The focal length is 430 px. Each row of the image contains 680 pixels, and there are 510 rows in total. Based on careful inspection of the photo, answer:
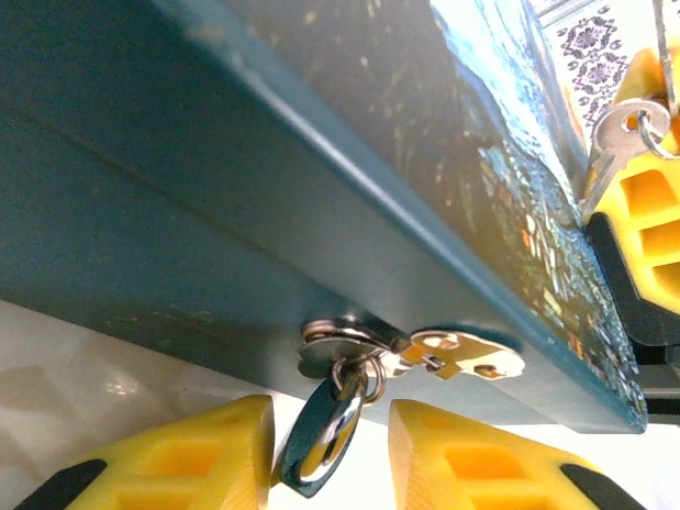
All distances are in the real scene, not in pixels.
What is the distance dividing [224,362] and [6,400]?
4.0cm

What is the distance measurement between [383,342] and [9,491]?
0.07 meters

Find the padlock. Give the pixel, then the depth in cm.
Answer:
[314,448], 7.4 cm

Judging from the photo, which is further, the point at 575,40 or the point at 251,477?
the point at 575,40

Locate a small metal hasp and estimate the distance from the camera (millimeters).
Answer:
(467, 354), 63 millimeters

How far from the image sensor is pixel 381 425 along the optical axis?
0.15 m

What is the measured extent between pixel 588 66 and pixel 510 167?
2.352ft

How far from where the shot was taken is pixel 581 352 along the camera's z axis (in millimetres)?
72

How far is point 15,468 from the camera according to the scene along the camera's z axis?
69 millimetres

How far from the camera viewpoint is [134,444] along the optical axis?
0.07 m

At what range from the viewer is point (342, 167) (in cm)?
3.5

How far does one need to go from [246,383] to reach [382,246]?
0.08m

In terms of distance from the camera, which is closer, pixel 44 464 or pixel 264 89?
pixel 264 89

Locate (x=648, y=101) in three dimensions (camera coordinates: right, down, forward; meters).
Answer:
(0.067, -0.033, 0.095)

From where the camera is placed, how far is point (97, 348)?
0.08m

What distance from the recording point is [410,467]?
72mm

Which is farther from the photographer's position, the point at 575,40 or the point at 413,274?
the point at 575,40

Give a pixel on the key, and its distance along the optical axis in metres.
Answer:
(612, 142), 0.102 metres

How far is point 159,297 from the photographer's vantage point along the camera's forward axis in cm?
6.7

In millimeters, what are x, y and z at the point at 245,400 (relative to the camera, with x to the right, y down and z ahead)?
(-19, 29, 86)
